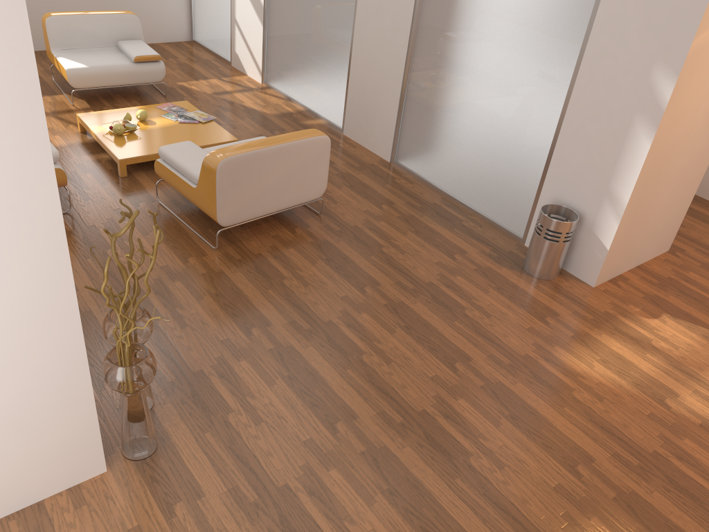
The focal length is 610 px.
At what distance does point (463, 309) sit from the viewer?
3.76 meters

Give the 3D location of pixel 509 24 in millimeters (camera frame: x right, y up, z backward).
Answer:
(1043, 1626, -4137)

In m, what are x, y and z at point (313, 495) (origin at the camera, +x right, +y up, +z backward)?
(-0.17, -0.96, -2.56)

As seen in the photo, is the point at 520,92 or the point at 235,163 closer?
the point at 235,163

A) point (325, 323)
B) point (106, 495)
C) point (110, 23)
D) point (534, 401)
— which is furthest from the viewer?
point (110, 23)

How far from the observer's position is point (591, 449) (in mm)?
2939

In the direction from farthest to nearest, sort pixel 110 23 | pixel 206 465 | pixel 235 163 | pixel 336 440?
pixel 110 23 > pixel 235 163 > pixel 336 440 > pixel 206 465

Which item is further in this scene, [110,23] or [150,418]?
[110,23]

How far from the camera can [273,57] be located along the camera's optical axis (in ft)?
21.6

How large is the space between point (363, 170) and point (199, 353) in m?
2.61

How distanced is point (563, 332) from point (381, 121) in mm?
2611

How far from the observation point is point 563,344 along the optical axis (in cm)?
359

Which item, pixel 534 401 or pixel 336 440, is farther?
pixel 534 401

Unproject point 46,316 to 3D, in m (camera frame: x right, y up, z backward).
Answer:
(-1.01, -0.17, -2.02)

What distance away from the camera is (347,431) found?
2.87 m

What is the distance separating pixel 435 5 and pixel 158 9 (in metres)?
4.39

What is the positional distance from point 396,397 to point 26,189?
6.43ft

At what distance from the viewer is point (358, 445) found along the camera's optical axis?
111 inches

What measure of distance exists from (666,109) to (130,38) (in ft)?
16.8

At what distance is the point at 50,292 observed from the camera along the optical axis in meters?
1.98

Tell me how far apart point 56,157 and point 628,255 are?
3.88 meters

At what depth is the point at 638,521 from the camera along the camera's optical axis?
2.63 m

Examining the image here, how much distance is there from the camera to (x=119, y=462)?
102 inches
